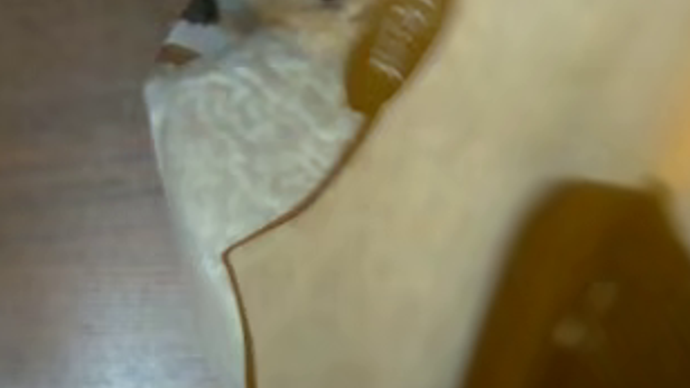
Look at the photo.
the point at (97, 115) further from lens than the point at (610, 149) Yep
What's the z-distance of the point at (558, 229) from the camera? Roughly 18.2 centimeters
distance camera the point at (453, 61) Roughly 17.8 centimeters
Is the point at (664, 81) or is the point at (180, 97) the farther one from the camera? The point at (180, 97)
Depth of the point at (1, 93) from the viewer? Roughly 21.1 centimeters
What's the as-the-crow-flies distance from the point at (558, 229) to the point at (180, 97)? Roughly 10.2 centimeters
